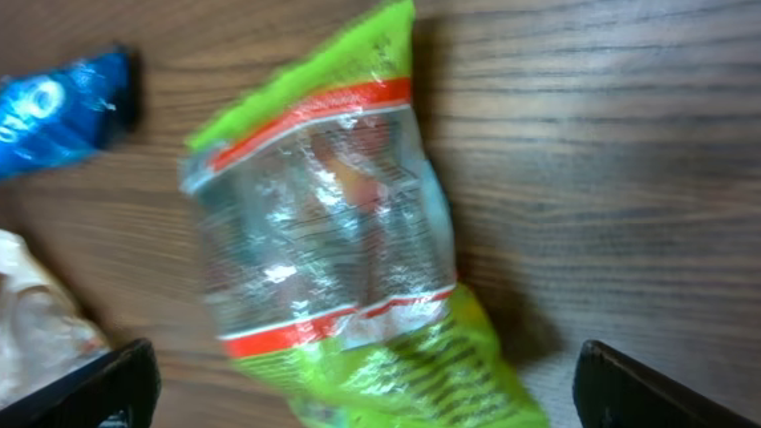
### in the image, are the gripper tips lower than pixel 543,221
yes

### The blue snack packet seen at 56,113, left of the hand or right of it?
left

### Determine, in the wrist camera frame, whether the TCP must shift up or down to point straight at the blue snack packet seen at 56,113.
up

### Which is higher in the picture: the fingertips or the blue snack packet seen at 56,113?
the blue snack packet seen at 56,113

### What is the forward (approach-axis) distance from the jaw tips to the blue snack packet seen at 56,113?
162 mm

